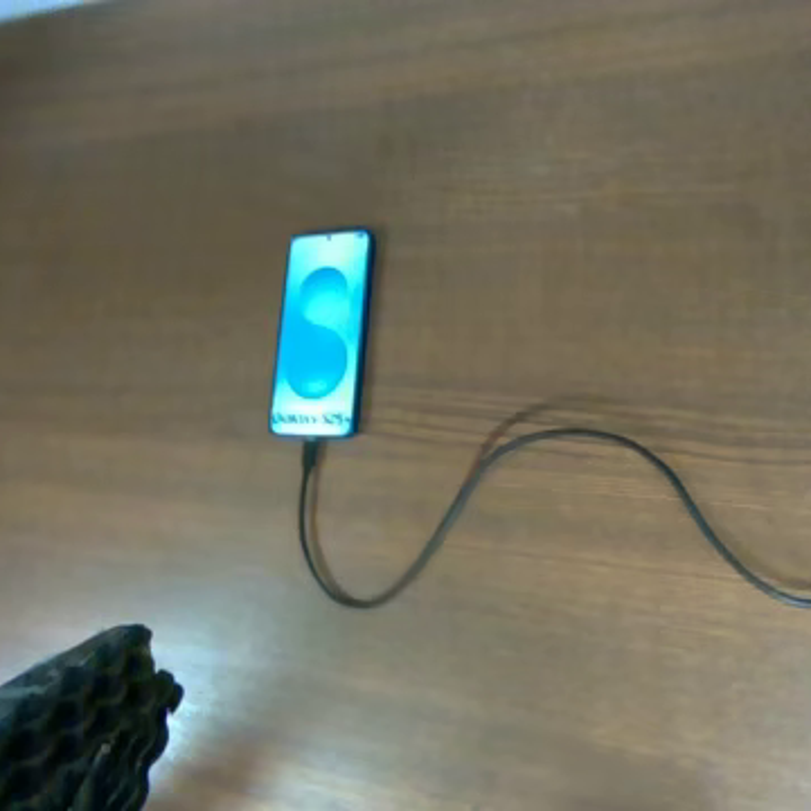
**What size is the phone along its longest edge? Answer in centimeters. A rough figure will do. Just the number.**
16

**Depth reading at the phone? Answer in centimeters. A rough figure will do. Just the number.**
56

